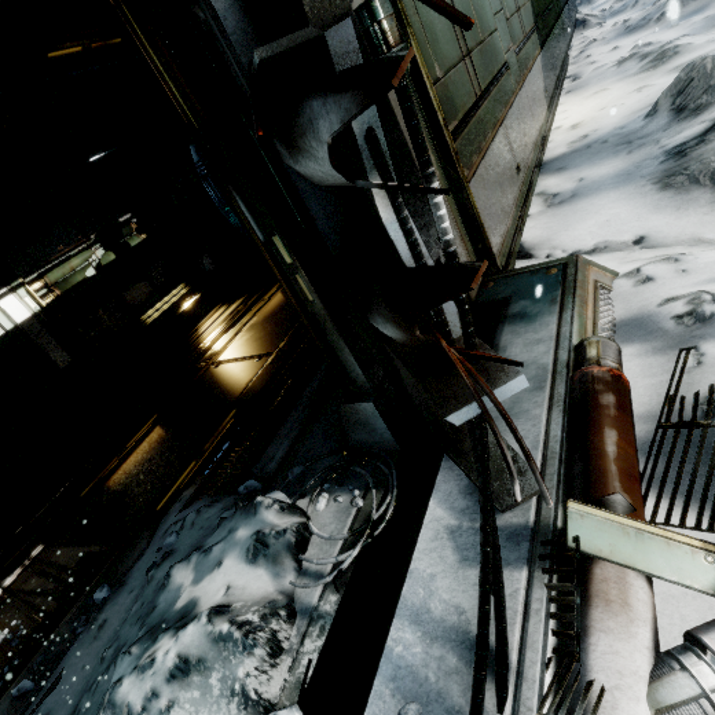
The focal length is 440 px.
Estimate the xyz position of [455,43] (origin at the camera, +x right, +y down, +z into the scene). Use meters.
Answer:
(0.83, -2.74, 3.78)

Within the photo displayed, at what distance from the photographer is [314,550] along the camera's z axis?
8.11ft

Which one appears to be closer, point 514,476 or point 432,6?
point 432,6

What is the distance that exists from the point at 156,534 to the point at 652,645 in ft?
12.3

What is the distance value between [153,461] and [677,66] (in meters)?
9.52

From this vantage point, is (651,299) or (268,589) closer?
(268,589)

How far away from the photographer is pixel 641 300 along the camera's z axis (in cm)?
323

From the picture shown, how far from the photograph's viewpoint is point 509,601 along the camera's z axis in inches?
73.0

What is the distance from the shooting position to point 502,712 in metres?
1.59

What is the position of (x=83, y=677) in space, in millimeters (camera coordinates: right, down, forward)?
(-1900, 2190, 2986)

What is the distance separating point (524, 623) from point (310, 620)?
978mm

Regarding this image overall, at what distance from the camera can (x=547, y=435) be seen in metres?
2.40

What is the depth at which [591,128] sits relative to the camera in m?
6.56

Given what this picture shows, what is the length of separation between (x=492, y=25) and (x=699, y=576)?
563cm

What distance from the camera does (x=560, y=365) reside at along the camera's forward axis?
276cm

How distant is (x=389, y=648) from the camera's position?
6.26ft

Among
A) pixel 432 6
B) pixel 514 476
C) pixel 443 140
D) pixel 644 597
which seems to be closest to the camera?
pixel 432 6

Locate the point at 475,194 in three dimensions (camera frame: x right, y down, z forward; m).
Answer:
(0.95, -1.36, 3.67)

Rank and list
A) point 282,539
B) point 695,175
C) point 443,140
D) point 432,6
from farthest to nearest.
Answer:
1. point 695,175
2. point 443,140
3. point 282,539
4. point 432,6

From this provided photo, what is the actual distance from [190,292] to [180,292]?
0.21 metres

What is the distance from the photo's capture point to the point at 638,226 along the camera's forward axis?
4203 mm

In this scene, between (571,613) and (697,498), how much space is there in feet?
3.07

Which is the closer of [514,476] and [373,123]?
[373,123]
